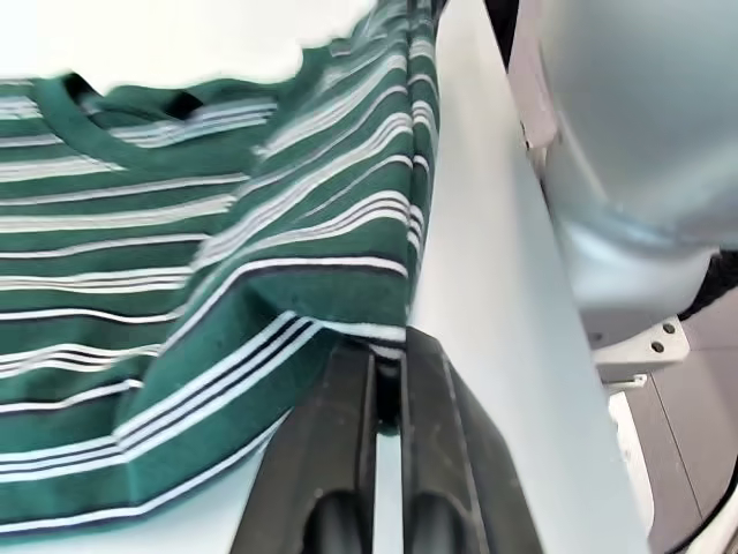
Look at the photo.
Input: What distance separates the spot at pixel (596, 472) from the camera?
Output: Approximately 0.128 metres.
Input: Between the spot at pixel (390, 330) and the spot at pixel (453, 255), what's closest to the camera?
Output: The spot at pixel (390, 330).
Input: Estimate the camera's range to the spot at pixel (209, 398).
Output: Approximately 0.103 metres.
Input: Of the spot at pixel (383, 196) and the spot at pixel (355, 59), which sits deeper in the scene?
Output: The spot at pixel (355, 59).
